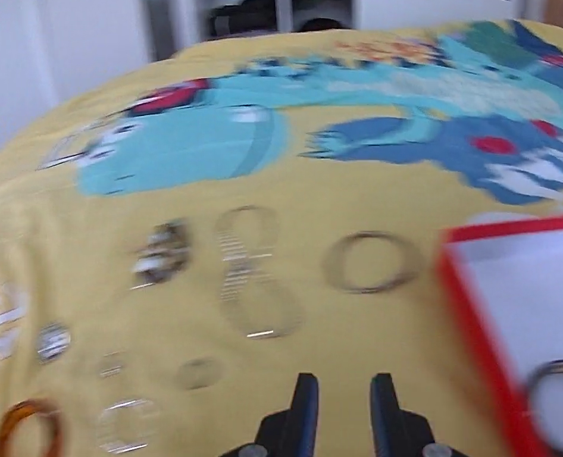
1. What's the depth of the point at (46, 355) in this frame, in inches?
around 10.2 in
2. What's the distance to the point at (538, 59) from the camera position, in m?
around 0.654 m
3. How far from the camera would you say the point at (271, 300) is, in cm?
around 27.2 cm
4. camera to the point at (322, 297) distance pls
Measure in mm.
around 268 mm
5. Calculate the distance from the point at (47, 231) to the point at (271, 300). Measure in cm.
around 31.9 cm
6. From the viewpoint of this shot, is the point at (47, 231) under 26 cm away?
no
